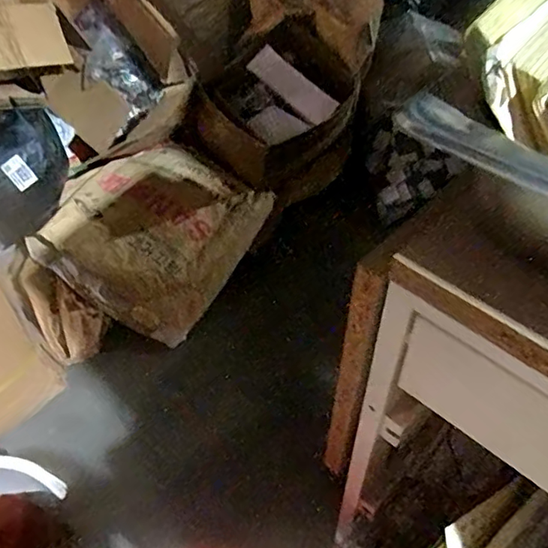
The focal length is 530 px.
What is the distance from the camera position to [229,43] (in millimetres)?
1246

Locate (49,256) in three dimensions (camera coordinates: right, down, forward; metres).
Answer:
(-0.451, -0.035, 1.062)

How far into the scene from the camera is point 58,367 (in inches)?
39.48

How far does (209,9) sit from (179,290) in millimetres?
689

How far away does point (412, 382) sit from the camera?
307 millimetres

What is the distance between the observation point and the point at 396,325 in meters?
0.28

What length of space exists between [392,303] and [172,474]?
2.916ft

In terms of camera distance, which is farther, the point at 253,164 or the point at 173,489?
the point at 253,164

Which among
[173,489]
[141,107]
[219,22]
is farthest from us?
[219,22]

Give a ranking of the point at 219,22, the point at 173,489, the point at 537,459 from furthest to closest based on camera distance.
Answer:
1. the point at 219,22
2. the point at 173,489
3. the point at 537,459

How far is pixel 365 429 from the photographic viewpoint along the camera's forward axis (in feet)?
1.26

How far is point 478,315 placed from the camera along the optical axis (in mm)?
230

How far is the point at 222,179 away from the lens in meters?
1.23

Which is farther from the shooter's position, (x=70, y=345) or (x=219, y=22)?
(x=219, y=22)

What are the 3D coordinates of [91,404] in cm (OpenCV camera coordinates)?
(-36.2, 26.0, 104.9)

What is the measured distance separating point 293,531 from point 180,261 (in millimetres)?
577

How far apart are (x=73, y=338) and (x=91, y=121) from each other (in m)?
0.47

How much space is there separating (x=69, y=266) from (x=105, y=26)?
0.51 m

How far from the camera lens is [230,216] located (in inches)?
46.21

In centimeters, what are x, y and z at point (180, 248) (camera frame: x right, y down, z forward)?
(-19.9, -5.3, 112.4)

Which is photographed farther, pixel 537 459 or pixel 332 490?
pixel 332 490

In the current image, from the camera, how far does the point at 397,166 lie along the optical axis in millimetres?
1217

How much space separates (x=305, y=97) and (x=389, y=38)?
0.31 meters
